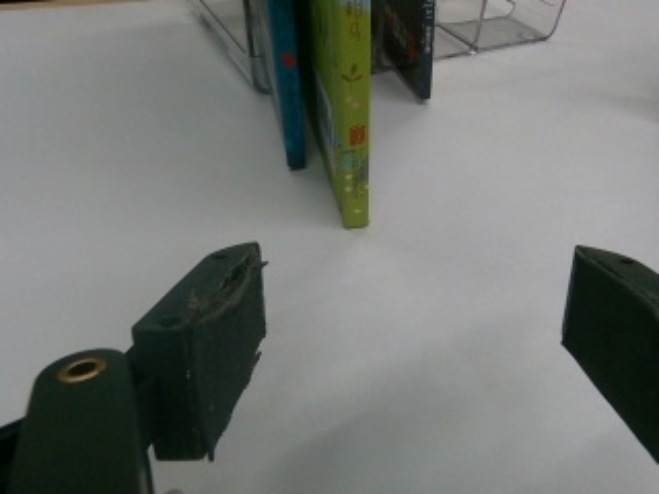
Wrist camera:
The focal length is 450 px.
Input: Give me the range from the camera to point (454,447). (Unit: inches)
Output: 4.7 in
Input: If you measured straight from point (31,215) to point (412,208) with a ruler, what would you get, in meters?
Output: 0.152 m
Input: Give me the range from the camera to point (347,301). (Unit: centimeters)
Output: 15.5 cm
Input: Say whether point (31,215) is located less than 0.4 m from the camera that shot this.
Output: yes
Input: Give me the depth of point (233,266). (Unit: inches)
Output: 3.4 in
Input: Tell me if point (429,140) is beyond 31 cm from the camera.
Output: no
